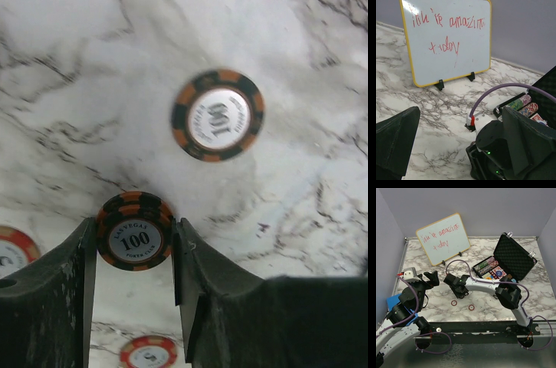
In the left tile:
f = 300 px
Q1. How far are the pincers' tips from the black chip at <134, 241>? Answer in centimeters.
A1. 0.9 cm

